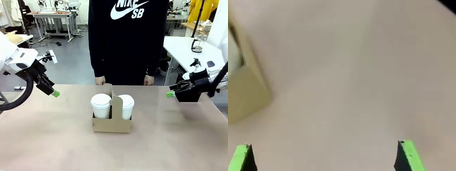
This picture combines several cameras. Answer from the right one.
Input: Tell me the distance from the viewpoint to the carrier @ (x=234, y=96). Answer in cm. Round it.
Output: 32
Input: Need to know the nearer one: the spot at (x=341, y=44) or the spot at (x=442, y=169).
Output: spot at (x=442, y=169)
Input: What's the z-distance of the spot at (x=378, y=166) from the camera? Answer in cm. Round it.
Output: 30
